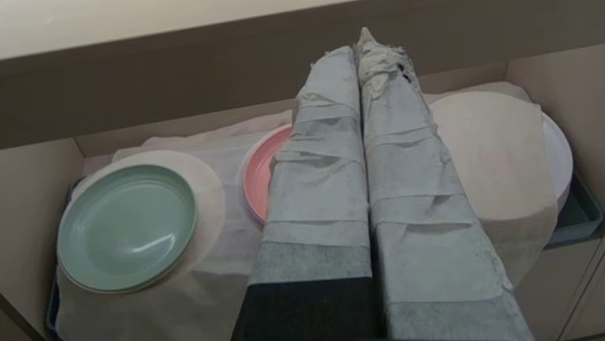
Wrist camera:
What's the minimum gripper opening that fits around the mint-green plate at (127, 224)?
18.5 cm
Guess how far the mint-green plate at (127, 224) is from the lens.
76.0 cm
